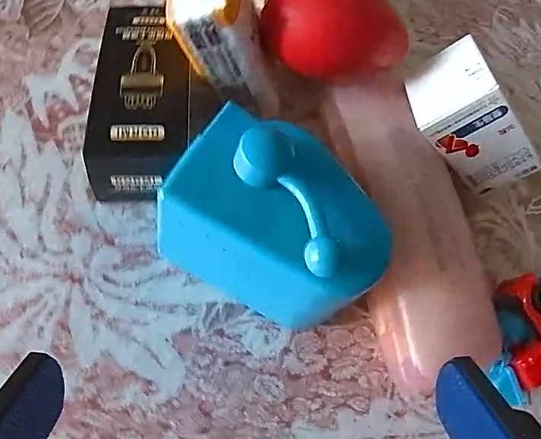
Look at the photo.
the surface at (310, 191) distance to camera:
143 mm
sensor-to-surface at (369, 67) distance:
191 mm
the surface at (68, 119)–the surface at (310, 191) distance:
129 mm
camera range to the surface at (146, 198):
184 mm
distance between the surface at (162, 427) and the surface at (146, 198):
90 mm
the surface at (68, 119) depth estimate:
204 mm
